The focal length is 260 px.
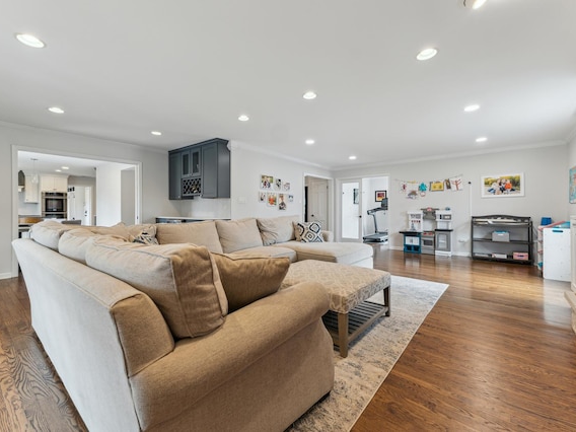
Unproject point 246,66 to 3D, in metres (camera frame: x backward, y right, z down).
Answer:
(-2.34, -0.37, -1.34)

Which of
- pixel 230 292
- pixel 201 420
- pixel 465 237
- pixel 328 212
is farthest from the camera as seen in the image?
pixel 328 212

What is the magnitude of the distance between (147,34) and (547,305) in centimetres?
453

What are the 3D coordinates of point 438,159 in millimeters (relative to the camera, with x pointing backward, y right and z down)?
(-6360, 3523, -1323)

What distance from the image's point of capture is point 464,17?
70.8 inches

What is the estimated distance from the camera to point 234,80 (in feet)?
8.52

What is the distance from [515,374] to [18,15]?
3.97 meters

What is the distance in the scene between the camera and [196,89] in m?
2.78

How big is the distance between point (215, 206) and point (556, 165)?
21.4 ft

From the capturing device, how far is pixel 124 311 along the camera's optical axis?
2.35ft

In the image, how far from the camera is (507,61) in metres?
2.35

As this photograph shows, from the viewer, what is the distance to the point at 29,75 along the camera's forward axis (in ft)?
7.89

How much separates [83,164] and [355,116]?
711 centimetres

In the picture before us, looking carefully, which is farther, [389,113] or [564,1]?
[389,113]

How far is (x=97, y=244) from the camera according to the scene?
3.88 ft

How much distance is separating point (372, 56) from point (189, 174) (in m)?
4.12

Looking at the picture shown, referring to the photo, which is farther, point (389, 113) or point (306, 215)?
point (306, 215)

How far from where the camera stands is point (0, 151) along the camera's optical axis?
12.1ft

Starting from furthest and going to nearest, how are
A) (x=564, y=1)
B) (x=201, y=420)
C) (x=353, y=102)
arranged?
(x=353, y=102) > (x=564, y=1) > (x=201, y=420)

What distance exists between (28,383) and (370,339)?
2.32m

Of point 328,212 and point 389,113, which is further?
point 328,212

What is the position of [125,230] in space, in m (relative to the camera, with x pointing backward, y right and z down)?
(-2.61, -1.65, 0.15)

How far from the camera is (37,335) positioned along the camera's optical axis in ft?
6.90
